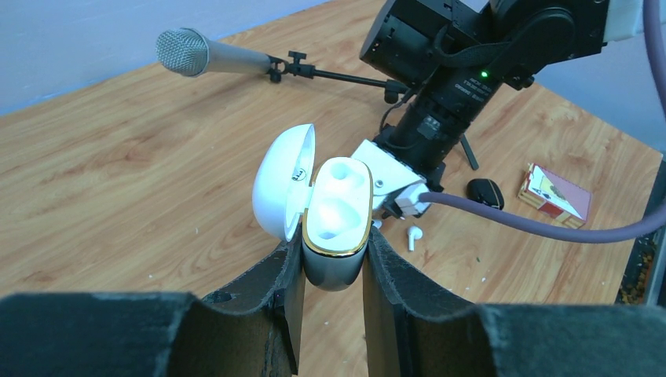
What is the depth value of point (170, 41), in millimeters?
I'd estimate 332 millimeters.
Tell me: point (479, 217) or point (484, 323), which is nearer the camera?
Should be point (484, 323).
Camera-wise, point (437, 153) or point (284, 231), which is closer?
point (284, 231)
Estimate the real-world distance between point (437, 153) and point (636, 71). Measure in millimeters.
~580 millimeters
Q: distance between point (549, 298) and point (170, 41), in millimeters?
It's about 506 millimeters.
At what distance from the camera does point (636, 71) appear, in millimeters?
I'd say 618 millimeters.
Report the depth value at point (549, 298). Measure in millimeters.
About 402 millimeters.
